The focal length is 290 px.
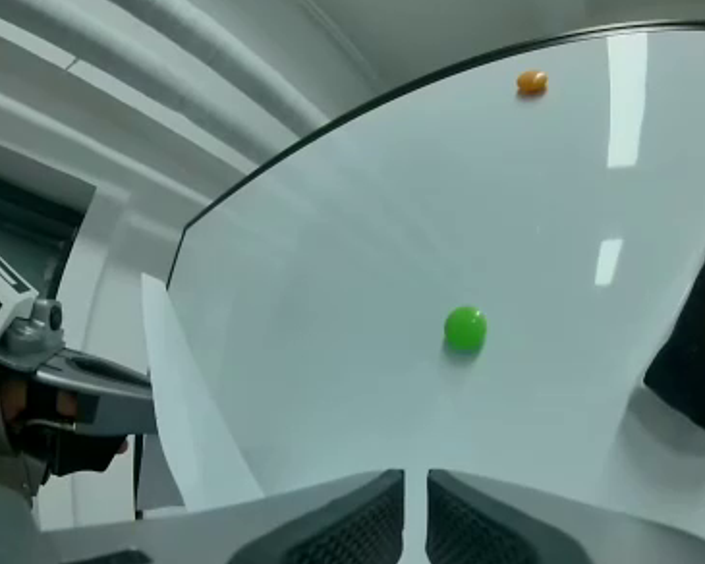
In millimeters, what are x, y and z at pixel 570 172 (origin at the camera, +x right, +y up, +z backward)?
(154, 86, -173)

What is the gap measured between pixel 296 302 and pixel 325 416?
13.1cm

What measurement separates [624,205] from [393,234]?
18.6 centimetres

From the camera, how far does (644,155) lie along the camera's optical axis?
0.14 meters

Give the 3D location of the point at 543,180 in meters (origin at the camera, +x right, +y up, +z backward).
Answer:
(0.138, 0.081, -0.185)

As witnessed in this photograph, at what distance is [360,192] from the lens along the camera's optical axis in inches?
12.58

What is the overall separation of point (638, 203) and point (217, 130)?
985mm

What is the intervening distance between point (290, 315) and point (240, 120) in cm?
74.5

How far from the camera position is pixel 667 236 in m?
0.12

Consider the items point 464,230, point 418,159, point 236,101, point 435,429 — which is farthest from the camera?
point 236,101

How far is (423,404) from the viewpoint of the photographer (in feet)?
0.62

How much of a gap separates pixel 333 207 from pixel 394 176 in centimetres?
8.4

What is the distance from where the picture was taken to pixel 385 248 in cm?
26.5

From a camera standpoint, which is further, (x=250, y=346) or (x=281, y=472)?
(x=250, y=346)

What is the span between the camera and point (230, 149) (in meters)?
0.98

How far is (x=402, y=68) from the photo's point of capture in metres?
1.68

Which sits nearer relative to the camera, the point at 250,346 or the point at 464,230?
the point at 464,230

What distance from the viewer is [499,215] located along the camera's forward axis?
0.20m

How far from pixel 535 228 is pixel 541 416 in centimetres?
12.7

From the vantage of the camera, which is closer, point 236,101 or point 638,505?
point 638,505

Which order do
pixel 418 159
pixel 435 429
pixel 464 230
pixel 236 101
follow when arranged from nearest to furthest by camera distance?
pixel 435 429 → pixel 464 230 → pixel 418 159 → pixel 236 101

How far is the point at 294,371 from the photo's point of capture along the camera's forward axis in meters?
0.29

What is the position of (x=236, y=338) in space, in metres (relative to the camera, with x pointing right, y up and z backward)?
(-0.161, -0.075, -0.395)
